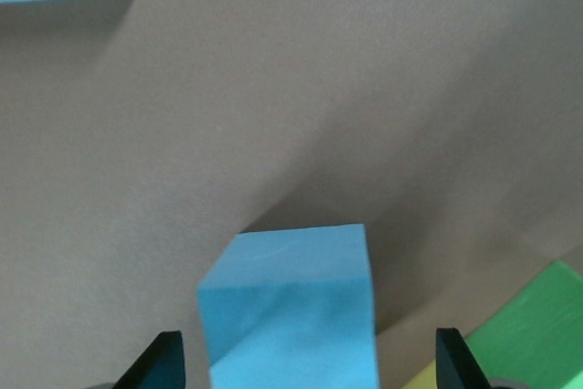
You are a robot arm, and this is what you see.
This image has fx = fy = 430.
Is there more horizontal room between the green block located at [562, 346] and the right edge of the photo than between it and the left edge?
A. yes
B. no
B. no
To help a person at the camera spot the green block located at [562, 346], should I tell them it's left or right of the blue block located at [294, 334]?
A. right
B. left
A. right
